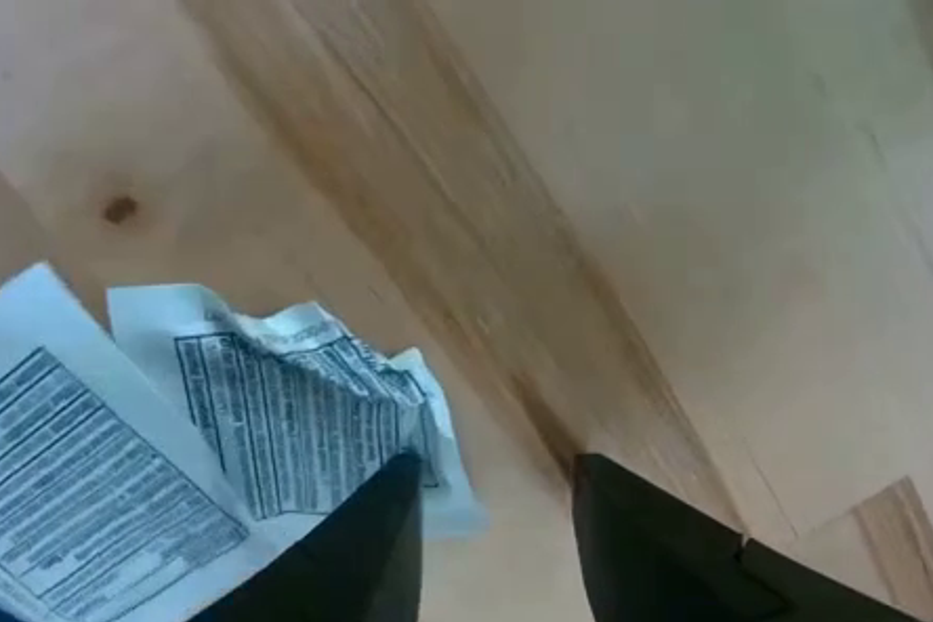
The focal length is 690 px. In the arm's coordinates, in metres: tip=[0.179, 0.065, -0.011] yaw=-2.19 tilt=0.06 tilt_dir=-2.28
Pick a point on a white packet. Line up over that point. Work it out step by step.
White packet: pixel (305, 408)
Where the gripper would land: (512, 478)
Offset right in the picture ≈ -0.033 m
Offset up in the picture ≈ 0.013 m
Picture right, in the arm's axes = (cos(yaw), sin(yaw)) = (cos(-2.19), sin(-2.19)) = (-0.580, -0.814)
Picture up, in the arm's axes = (-sin(yaw), cos(yaw)) = (0.814, -0.580)
Move = offset right × picture right + offset up × picture up = -0.033 × (-0.580, -0.814) + 0.013 × (0.814, -0.580) = (0.030, 0.019) m
Target = tip + move = (0.179, 0.065) + (0.030, 0.019) = (0.209, 0.084) m
Length of the move = √(0.030² + 0.019²) = 0.036 m
Already lined up (within 0.02 m)? 0.036 ≥ 0.02, so no
